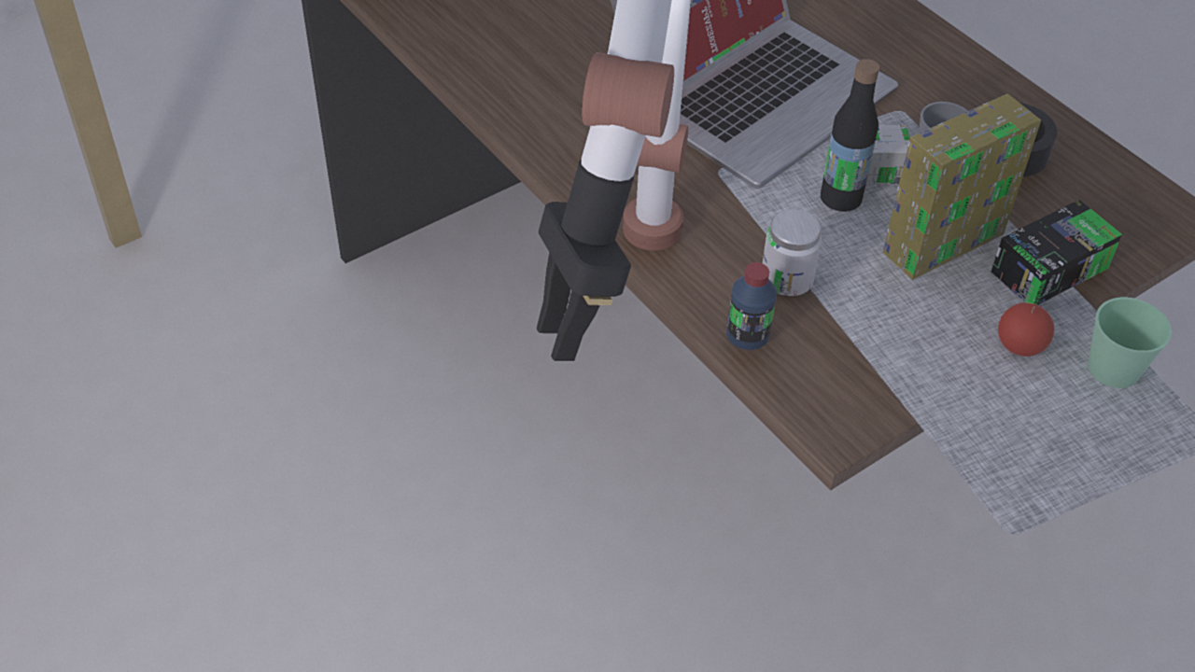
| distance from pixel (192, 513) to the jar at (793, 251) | 1.25 meters |
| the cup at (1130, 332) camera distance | 1.87 meters |
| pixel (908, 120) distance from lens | 2.19 meters |
